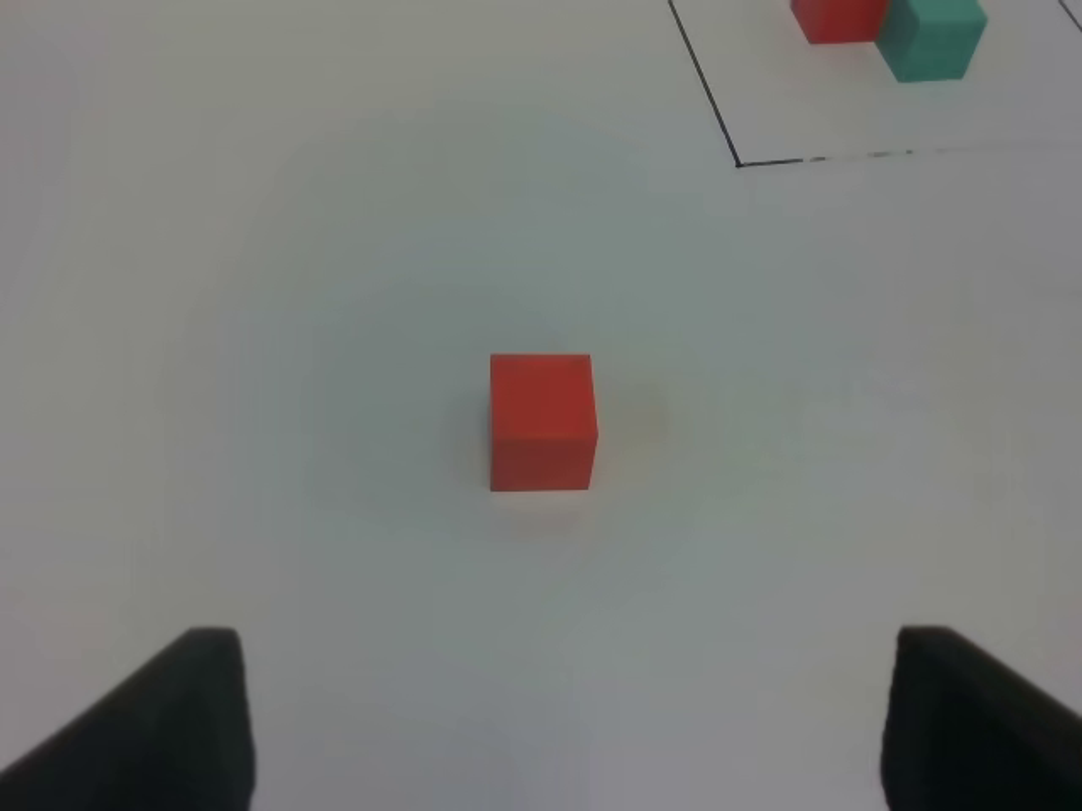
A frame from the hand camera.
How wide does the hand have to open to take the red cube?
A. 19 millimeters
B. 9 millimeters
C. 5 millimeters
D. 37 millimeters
D
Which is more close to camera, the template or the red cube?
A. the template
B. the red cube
B
